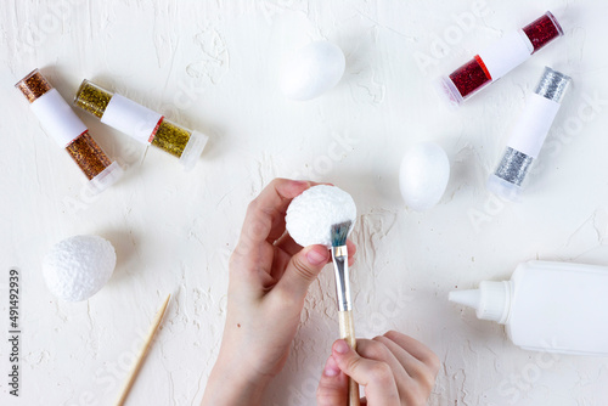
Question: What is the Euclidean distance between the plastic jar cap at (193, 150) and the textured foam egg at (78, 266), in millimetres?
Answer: 88 mm.

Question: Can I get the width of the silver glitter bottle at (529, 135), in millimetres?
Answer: 18 mm.

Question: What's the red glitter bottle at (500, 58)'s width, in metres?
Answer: 0.016 m.

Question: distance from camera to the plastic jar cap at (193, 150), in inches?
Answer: 17.7 in.

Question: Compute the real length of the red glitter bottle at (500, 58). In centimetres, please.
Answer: 7.3 cm.

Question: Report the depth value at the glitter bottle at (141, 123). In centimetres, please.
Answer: 44.4 cm.

